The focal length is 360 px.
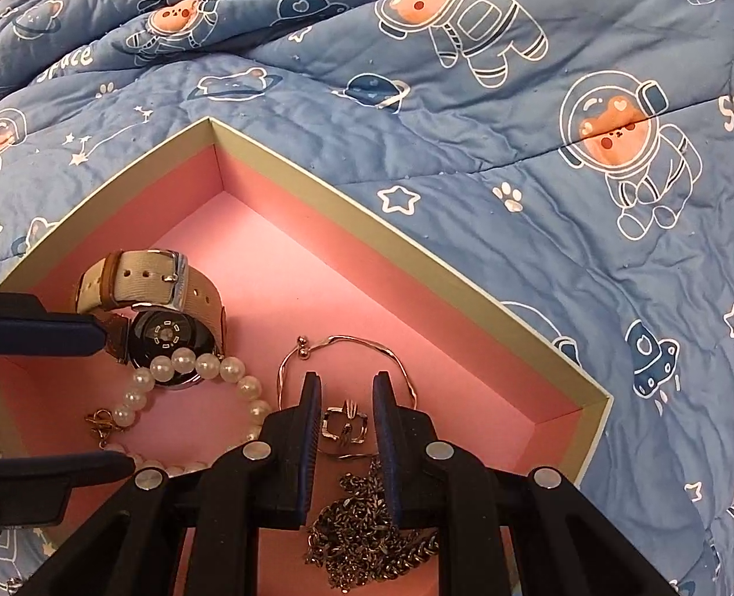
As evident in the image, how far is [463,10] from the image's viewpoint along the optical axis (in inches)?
6.09

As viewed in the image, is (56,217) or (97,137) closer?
(56,217)

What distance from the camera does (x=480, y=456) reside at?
12.9cm

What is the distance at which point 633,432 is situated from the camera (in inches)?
5.50

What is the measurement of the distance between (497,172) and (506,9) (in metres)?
0.104

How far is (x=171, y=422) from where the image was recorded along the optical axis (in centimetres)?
11.8

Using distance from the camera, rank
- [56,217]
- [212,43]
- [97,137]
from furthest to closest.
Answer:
[212,43], [97,137], [56,217]

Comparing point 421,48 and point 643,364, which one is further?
point 421,48

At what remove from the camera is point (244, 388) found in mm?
125

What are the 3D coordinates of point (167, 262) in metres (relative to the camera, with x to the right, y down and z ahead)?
(-0.058, -0.010, 0.092)

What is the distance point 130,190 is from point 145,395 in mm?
85

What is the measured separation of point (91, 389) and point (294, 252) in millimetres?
112

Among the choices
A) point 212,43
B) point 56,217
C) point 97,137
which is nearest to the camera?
point 56,217

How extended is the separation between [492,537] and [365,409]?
0.083m

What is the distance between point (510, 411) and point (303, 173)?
127mm

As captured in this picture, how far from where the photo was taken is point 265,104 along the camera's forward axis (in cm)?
20.9

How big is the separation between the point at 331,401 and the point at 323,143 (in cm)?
14.8

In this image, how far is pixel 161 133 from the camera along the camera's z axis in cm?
18.4

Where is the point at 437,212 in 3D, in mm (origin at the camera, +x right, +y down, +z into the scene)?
(37, -45, 182)

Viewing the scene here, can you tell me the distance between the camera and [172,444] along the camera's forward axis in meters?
0.114

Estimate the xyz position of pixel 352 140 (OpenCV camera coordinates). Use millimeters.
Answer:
(-8, -96, 202)

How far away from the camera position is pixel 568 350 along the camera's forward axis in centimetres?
15.5

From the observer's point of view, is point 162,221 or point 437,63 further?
point 437,63
